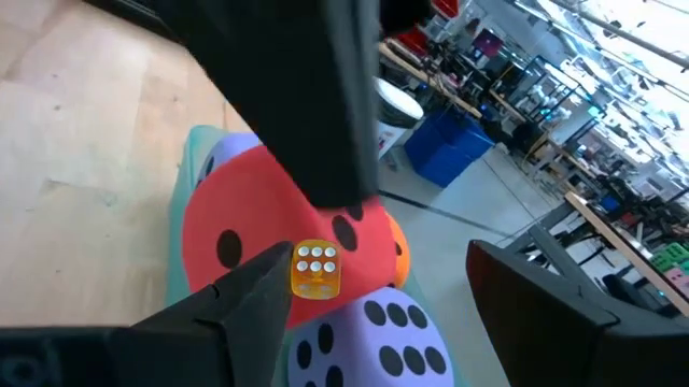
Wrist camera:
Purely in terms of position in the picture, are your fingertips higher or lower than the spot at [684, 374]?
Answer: higher
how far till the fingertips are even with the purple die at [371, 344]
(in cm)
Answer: about 5.8 centimetres
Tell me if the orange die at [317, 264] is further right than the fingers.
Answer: no
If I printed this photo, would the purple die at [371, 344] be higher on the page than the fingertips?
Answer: no
